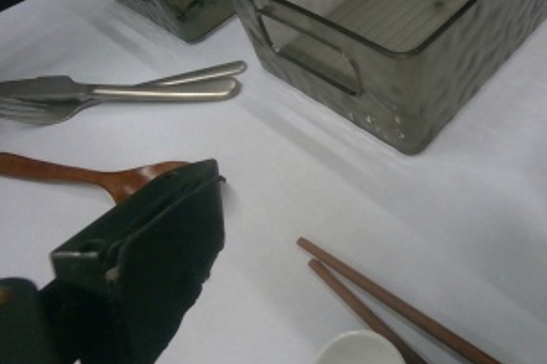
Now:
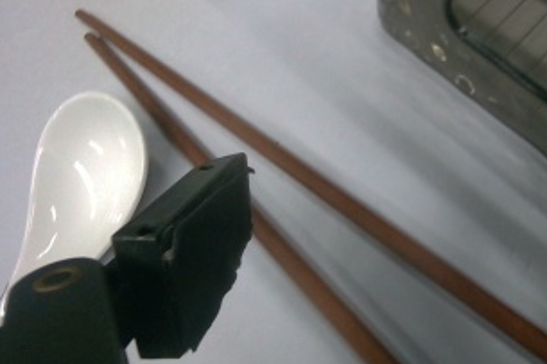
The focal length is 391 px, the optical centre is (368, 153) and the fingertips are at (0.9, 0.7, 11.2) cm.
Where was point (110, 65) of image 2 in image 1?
[334, 289]
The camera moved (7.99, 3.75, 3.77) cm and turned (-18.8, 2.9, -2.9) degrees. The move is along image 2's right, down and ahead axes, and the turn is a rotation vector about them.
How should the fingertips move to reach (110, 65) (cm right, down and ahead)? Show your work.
Same point in image 1: (334, 289)
Lens distortion: small
With the camera's turn undone = (334, 289) rotated by (18.8, -2.9, 2.9) degrees = (313, 154)
Disparity in x = 313 − 110 = 203 px
Pixels from centre = 313 − 368 = -55 px
Depth = (focal length × move right − pixels from centre × move ahead) ÷ disparity = (391 × 7.99 − (-55) × 3.77) ÷ 203 = (3124.09 − (-207.35)) ÷ 203 = 3331.44 ÷ 203 = 16.4 cm
Right of the camera = (x − centre x) × depth ÷ focal length = (110 − 368) × 16.4 ÷ 391 = -10.8 cm
Down from the camera = (y − centre y) × depth ÷ focal length = (65 − 153) × 16.4 ÷ 391 = -3.7 cm
From the fingertips = (right, down, depth) − fingertips = (-10.8, -3.7, 16.4) − (0.9, 0.7, 11.2) = (-11.7, -4.4, 5.2) cm
Between the fingers? no
